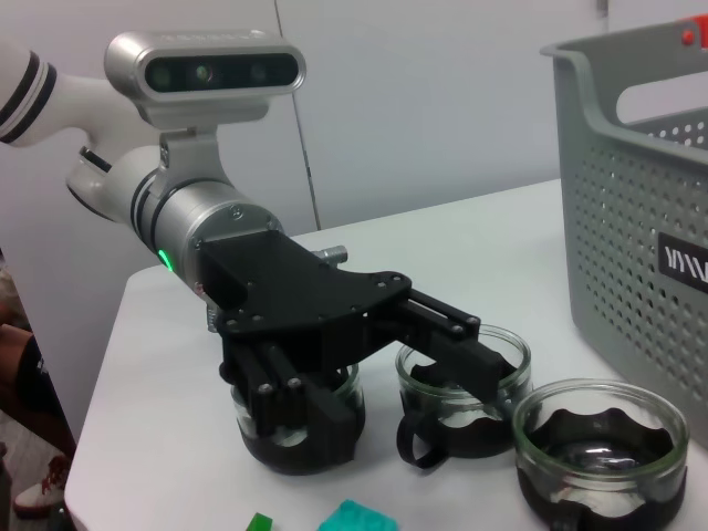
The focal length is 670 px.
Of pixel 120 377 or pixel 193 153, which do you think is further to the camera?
pixel 120 377

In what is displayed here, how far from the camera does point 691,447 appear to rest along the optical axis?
0.346 metres

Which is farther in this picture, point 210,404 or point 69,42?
point 69,42

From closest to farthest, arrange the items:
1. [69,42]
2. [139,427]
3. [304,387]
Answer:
[304,387], [139,427], [69,42]

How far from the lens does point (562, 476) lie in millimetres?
289

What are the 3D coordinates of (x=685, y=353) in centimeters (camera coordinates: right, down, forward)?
(16.0, 4.1, 33.3)

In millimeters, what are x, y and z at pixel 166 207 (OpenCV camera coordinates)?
(-110, -35, 379)

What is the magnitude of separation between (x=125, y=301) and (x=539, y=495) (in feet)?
1.605

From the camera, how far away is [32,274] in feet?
2.740

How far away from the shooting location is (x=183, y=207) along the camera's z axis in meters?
0.370

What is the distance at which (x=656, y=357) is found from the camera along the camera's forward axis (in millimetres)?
358

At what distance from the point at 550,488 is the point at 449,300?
0.856 feet

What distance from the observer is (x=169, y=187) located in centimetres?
38.4

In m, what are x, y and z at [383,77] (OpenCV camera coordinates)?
(0.026, -0.221, 0.775)

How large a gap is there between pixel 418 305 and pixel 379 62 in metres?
0.526

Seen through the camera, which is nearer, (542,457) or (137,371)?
(542,457)

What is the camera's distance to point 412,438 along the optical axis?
35.5cm

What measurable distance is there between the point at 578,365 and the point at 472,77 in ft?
1.496

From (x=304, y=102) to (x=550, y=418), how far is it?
1.766ft

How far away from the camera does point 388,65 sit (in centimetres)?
77.0

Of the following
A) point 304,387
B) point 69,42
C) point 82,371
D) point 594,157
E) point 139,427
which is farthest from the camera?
point 82,371

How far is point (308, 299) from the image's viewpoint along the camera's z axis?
0.299m
